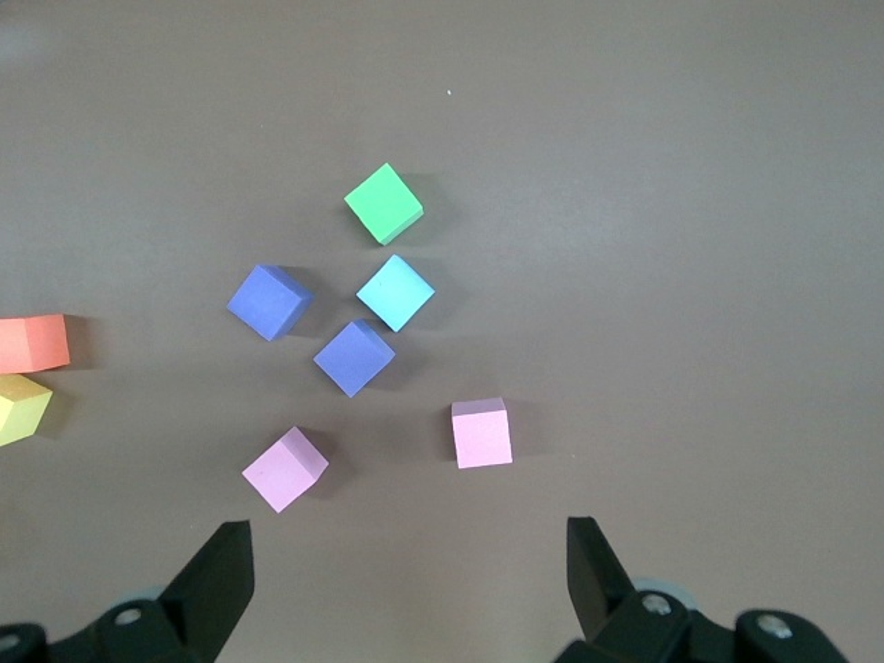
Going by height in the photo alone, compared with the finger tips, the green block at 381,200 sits higher.
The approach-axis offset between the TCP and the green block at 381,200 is 0.418 metres.
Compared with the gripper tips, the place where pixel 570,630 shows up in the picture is lower.
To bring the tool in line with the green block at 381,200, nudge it left.
